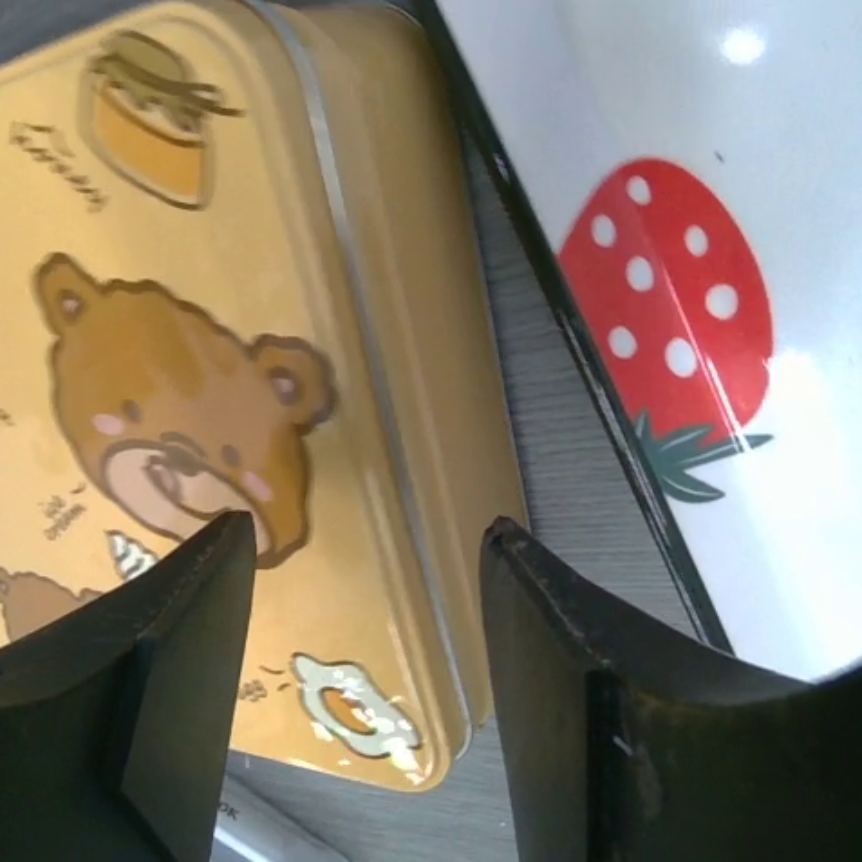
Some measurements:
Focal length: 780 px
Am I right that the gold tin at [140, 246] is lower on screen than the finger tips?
No.

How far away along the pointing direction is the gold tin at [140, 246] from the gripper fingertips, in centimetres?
Something like 4.8 centimetres.

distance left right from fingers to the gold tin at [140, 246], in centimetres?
Around 4.4 centimetres left.

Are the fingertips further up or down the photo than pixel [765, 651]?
In the photo, the fingertips appear further up.

